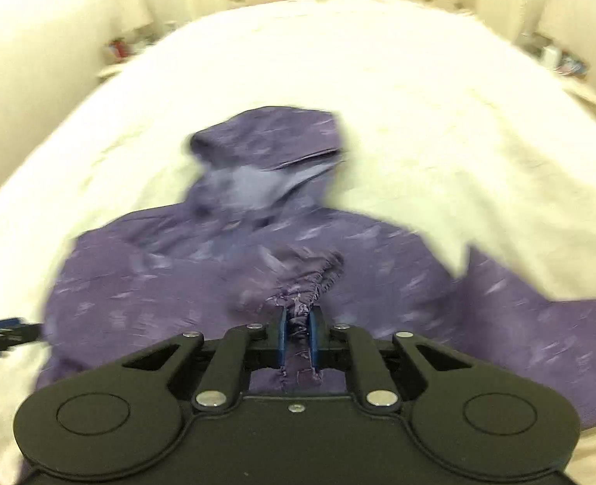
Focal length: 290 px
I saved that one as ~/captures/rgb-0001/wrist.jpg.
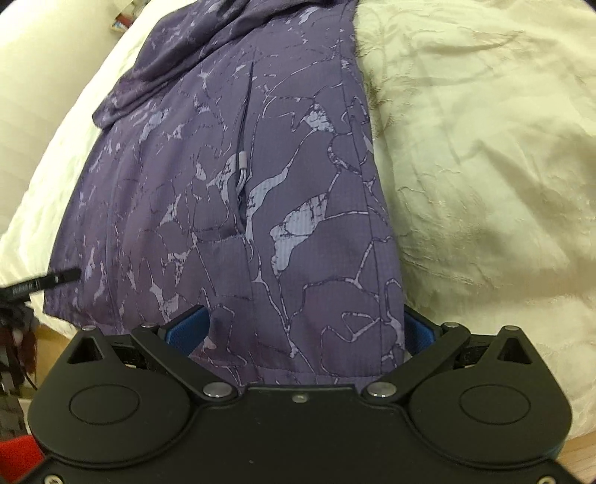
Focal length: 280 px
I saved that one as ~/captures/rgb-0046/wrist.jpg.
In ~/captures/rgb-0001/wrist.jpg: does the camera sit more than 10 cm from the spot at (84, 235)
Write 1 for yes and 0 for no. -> 1
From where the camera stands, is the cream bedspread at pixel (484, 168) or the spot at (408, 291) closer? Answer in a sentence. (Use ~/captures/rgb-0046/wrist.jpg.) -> The cream bedspread at pixel (484, 168) is closer.
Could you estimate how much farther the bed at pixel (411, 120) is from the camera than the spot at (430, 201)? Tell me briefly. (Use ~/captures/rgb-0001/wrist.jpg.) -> 10.0 cm farther.
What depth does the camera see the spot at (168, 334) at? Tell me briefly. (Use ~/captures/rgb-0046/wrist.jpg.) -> About 9.0 cm.
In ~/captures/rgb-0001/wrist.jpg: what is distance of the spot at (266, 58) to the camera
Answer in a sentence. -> The spot at (266, 58) sits about 64.4 cm away.
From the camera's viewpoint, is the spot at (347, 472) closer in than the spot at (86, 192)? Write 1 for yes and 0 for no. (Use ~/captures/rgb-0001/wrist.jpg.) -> 1
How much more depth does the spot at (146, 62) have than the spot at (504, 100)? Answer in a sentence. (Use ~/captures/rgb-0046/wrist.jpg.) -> It's 19.6 cm deeper.
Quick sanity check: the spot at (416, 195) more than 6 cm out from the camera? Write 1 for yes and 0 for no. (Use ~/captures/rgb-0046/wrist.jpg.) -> 1
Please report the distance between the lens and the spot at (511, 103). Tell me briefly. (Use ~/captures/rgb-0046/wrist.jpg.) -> Approximately 9.7 cm.
